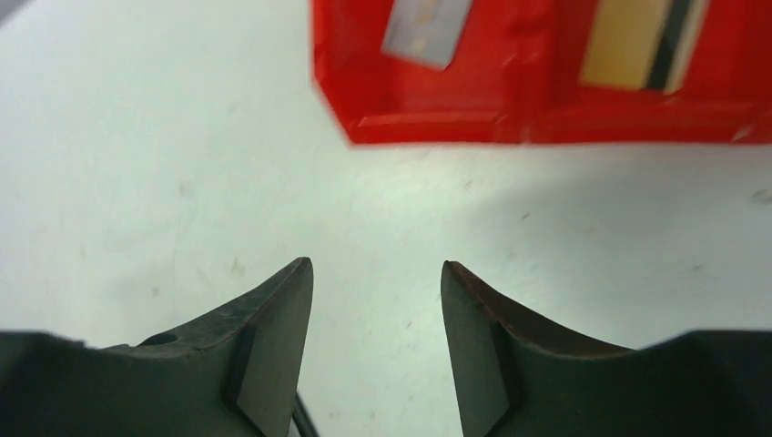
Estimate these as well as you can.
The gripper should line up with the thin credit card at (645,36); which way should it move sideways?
Right.

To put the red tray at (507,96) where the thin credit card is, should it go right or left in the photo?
Right.

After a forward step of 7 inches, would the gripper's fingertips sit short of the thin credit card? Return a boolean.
False

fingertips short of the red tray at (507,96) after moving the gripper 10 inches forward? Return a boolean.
False

